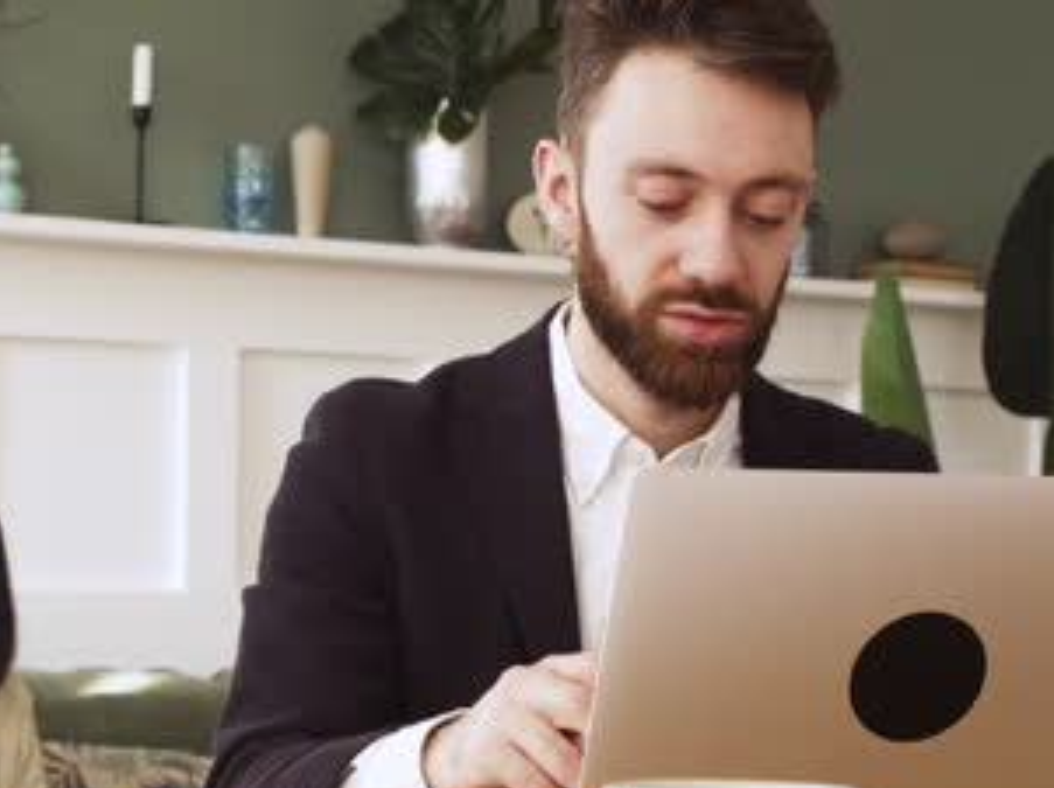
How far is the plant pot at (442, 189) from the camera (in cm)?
419.9
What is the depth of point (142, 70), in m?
3.951
